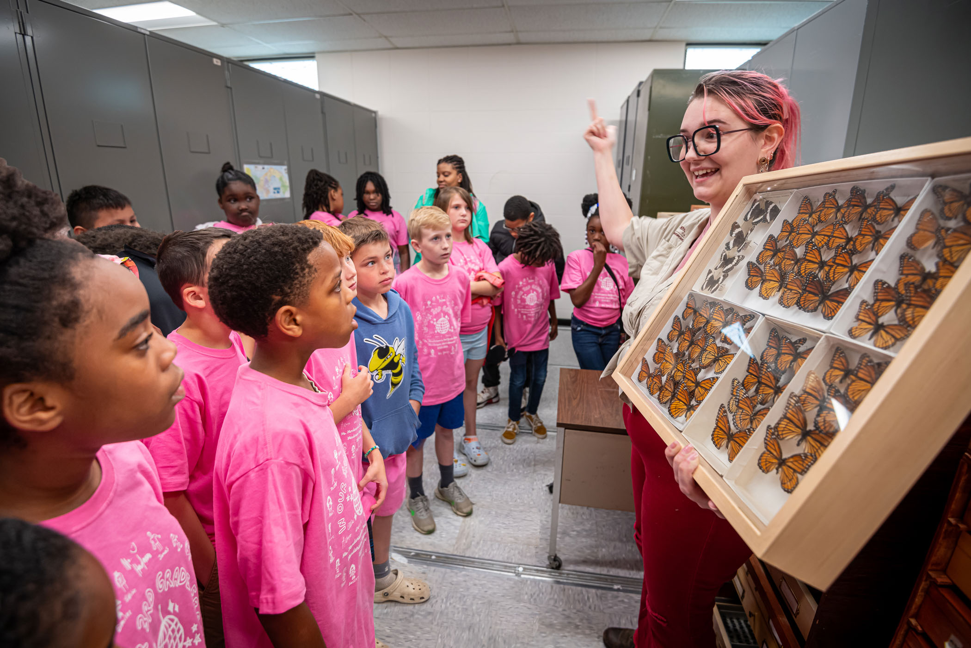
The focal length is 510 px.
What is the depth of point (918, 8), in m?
1.62
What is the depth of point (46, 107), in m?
2.21
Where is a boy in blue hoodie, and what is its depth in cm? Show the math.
Pixel: (390, 390)
Edge pixels: (375, 221), (401, 601)
Apparent size = sqrt((401 - 375)^2 + (601 - 221)^2) = 381 px
Physical size: about 127.3 cm
Distance from the camera = focal length * physical size / apparent size = 510 * 127.3 / 381 = 170.4 cm
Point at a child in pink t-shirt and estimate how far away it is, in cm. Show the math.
Pixel: (437, 358)
Edge pixels: (434, 207), (434, 527)
Apparent size = 527 - 207 = 320 px
Physical size: about 138.0 cm
Distance from the camera = focal length * physical size / apparent size = 510 * 138.0 / 320 = 219.9 cm
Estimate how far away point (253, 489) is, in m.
0.94
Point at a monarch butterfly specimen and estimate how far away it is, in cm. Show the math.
Pixel: (783, 463)
Edge pixels: (765, 446), (798, 477)
Apparent size = sqrt((798 - 765)^2 + (477 - 446)^2) = 45 px
Physical size: about 6.9 cm
Distance from the camera = focal length * physical size / apparent size = 510 * 6.9 / 45 = 78.2 cm
